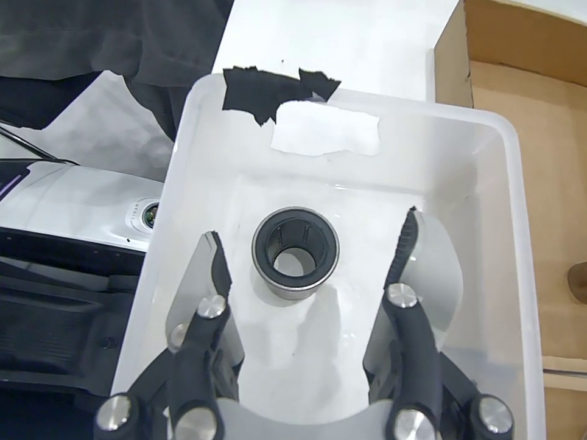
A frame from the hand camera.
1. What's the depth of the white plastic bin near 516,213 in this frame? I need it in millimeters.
162 mm
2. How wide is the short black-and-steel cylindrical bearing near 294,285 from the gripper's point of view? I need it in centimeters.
5.2 cm
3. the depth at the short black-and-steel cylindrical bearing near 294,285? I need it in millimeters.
169 mm
